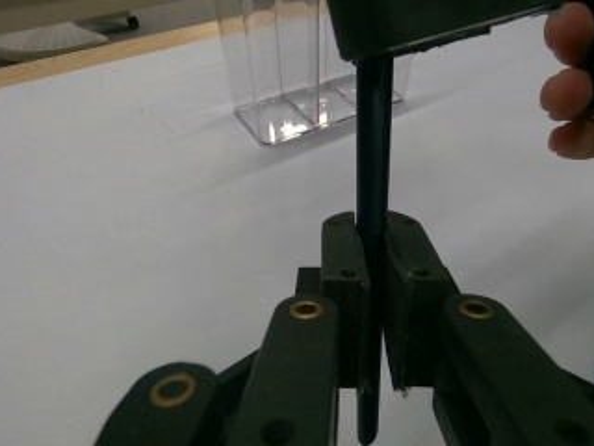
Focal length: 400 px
Calculate the distance from the point at <310, 118> to the point at <385, 103>. Answer in inches. A rough figure will do. Answer: Around 8 in
Estimate the camera's range to the brush @ <374, 158>. Answer in inches. A rough figure will do. Answer: Around 3 in
If I'm looking through this camera, how far away is the point at <219, 51>? Answer in inches. A rough figure will do. Answer: Around 15 in
Compute the depth of the point at <153, 38> in camera coordinates. Answer in inches. A rough figure will do. Answer: Around 18 in
The point at <160, 28> — depth? Answer in inches. A rough figure will do. Answer: Around 71 in
